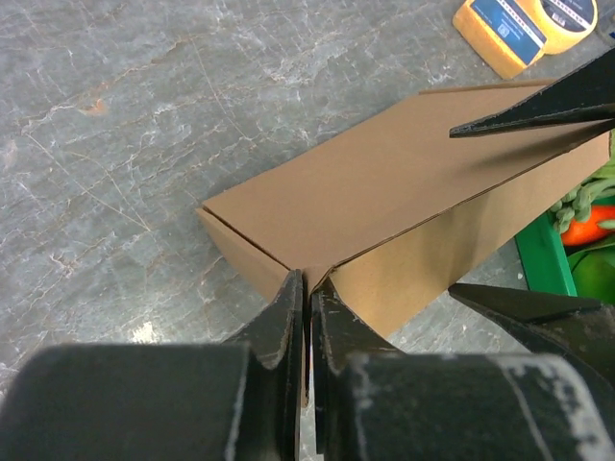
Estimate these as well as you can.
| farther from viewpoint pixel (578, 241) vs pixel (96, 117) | Pixel (578, 241) |
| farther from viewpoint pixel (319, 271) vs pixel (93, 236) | Pixel (93, 236) |
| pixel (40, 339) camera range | 292 mm |
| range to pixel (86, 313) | 304 mm |
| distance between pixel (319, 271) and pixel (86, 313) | 251 mm |
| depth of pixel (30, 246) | 301 mm |
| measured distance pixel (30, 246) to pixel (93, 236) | 46 mm |
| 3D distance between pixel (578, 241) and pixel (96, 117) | 511 mm |
